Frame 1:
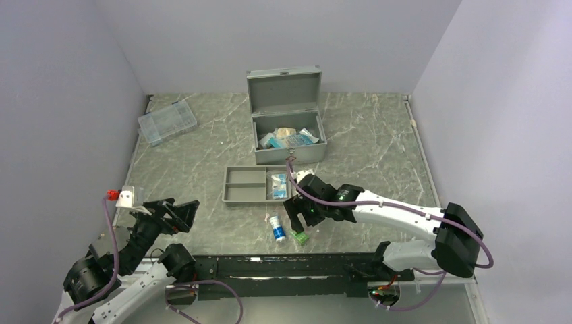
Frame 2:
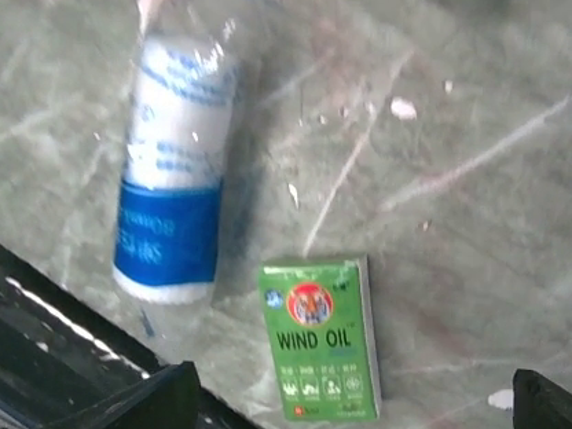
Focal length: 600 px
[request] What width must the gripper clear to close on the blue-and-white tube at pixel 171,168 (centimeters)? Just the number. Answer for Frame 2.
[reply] 2.9
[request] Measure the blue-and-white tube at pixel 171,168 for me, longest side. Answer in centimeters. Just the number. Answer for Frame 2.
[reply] 8.2
